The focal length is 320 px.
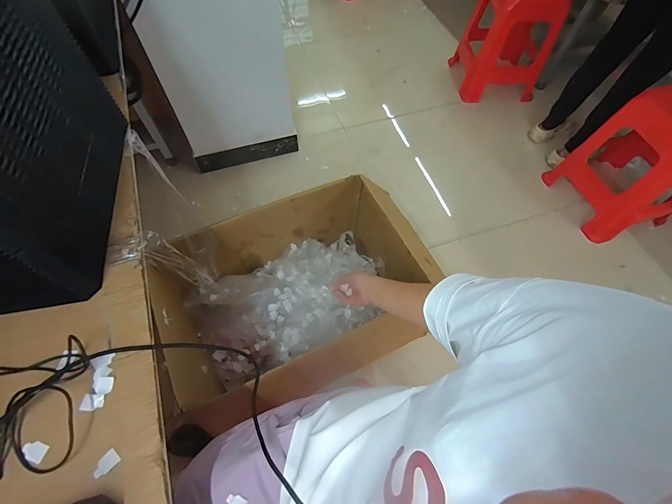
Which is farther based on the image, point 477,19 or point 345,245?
point 477,19

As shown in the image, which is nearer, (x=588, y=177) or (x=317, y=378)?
(x=317, y=378)

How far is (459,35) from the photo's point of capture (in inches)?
69.83

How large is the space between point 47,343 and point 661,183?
1.679 metres

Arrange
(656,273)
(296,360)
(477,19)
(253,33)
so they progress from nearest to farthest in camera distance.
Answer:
1. (296,360)
2. (253,33)
3. (656,273)
4. (477,19)

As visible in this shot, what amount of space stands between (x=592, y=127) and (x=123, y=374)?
1.638m

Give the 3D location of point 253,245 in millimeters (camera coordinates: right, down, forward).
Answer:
(-248, -19, 968)

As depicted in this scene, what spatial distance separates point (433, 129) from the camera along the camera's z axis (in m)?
1.784

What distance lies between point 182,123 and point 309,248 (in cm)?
71.8

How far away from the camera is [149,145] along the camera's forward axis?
1326 millimetres

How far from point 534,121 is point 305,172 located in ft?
3.657

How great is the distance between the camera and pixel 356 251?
43.86 inches

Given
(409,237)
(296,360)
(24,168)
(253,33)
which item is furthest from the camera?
(253,33)

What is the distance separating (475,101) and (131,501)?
191.2 cm

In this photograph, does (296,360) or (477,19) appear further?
(477,19)

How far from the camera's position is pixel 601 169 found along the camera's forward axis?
4.814 feet

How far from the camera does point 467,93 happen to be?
166.1cm

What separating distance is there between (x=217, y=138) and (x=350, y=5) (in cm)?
150.3

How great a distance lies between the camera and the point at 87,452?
1.197 feet

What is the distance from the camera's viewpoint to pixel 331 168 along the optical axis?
1.476 m

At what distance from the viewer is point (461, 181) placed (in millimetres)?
1795

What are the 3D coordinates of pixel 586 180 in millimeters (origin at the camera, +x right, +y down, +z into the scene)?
(974, -277, 1261)

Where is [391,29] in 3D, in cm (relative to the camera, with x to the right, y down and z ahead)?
(34.4, -138.4, 201.8)
